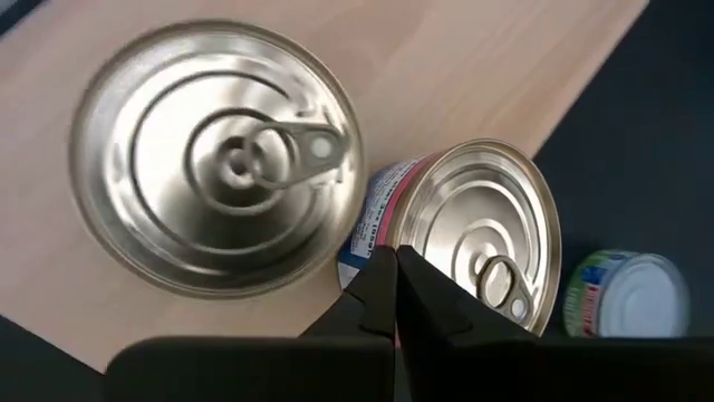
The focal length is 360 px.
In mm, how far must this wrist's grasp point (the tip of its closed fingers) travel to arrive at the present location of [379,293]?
35

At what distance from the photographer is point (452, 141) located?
0.586 feet

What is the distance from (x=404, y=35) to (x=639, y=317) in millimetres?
242

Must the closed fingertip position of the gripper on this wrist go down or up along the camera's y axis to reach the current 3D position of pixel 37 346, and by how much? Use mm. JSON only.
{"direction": "down", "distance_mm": 36}

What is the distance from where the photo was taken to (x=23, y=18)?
12.6cm

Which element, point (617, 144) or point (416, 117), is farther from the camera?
point (617, 144)

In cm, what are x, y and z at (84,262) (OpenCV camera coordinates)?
(-10.2, 2.2, 13.3)

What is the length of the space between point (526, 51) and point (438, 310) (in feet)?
0.579

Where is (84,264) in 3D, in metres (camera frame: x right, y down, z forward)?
(-0.102, 0.022, 0.133)

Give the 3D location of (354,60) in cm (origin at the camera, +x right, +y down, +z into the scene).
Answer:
(-0.2, -6.4, 16.2)

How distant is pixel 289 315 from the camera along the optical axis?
15.6 centimetres

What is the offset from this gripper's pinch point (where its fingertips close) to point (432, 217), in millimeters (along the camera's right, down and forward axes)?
(13, -15, 7)

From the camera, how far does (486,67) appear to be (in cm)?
18.4

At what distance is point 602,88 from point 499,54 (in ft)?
0.455

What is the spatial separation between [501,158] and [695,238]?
30.1cm

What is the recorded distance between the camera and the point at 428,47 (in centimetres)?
17.3

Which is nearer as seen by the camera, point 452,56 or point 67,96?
point 67,96

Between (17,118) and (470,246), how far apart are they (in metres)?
0.164

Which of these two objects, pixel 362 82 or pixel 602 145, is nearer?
pixel 362 82

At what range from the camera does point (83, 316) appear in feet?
0.438

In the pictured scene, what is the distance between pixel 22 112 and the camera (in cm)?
12.6

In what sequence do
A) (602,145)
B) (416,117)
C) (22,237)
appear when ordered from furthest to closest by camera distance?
(602,145)
(416,117)
(22,237)

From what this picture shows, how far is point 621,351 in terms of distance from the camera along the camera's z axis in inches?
1.34

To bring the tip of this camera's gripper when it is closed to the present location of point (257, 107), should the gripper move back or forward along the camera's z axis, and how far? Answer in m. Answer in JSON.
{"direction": "forward", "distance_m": 0.020}

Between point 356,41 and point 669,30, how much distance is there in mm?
291

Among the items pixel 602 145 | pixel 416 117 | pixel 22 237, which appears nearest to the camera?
pixel 22 237

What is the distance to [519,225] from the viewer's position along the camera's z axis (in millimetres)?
132
